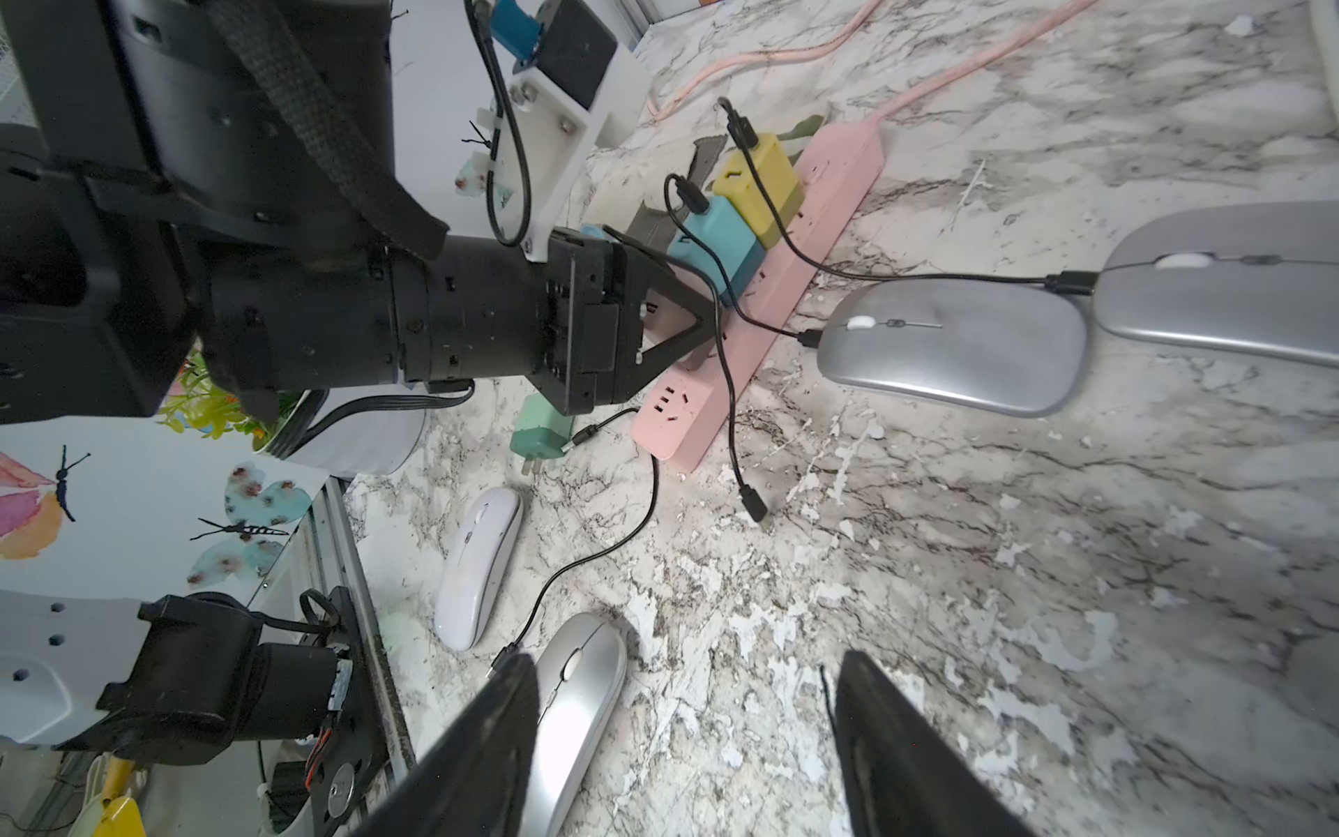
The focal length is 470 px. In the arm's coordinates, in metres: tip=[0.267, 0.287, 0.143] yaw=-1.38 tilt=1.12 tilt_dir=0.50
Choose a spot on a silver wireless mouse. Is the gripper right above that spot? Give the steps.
Silver wireless mouse: pixel (583, 660)
Spot straight below the gripper: (857, 711)
Offset right in the picture ≈ -0.137 m
Offset up in the picture ≈ 0.023 m
Picture right, in the arm's axes = (cos(yaw), sin(yaw)) = (cos(-1.38), sin(-1.38)) = (0.190, -0.982)
Picture up, in the arm's axes = (-sin(yaw), cos(yaw)) = (0.982, 0.190)
Move = offset right * picture right + offset up * picture up = -0.137 * (0.190, -0.982) + 0.023 * (0.982, 0.190) = (-0.003, 0.139) m
Target = tip + move = (0.267, 0.287) + (-0.003, 0.139) = (0.264, 0.426) m
Length of the move = sqrt((-0.003)^2 + 0.139^2) = 0.139 m
Lined up (within 0.02 m)? 0.139 >= 0.02, so no
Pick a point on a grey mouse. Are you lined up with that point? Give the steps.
Grey mouse: pixel (959, 341)
Spot straight below the gripper: (857, 711)
Offset right in the picture ≈ 0.078 m
Offset up in the picture ≈ 0.131 m
Picture right, in the arm's axes = (cos(yaw), sin(yaw)) = (cos(-1.38), sin(-1.38)) = (0.190, -0.982)
Picture up, in the arm's axes = (-sin(yaw), cos(yaw)) = (0.982, 0.190)
Move = offset right * picture right + offset up * picture up = 0.078 * (0.190, -0.982) + 0.131 * (0.982, 0.190) = (0.143, -0.052) m
Target = tip + move = (0.267, 0.287) + (0.143, -0.052) = (0.410, 0.235) m
Length of the move = sqrt(0.143^2 + (-0.052)^2) = 0.152 m
Lined up (within 0.02 m)? 0.152 >= 0.02, so no
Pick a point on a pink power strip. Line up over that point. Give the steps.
Pink power strip: pixel (681, 416)
Spot straight below the gripper: (857, 711)
Offset right in the picture ≈ -0.065 m
Offset up in the picture ≈ 0.139 m
Picture right, in the arm's axes = (cos(yaw), sin(yaw)) = (cos(-1.38), sin(-1.38)) = (0.190, -0.982)
Picture up, in the arm's axes = (-sin(yaw), cos(yaw)) = (0.982, 0.190)
Move = offset right * picture right + offset up * picture up = -0.065 * (0.190, -0.982) + 0.139 * (0.982, 0.190) = (0.124, 0.090) m
Target = tip + move = (0.267, 0.287) + (0.124, 0.090) = (0.391, 0.377) m
Length of the move = sqrt(0.124^2 + 0.090^2) = 0.153 m
Lined up to begin with (within 0.02 m)? 0.153 >= 0.02, so no
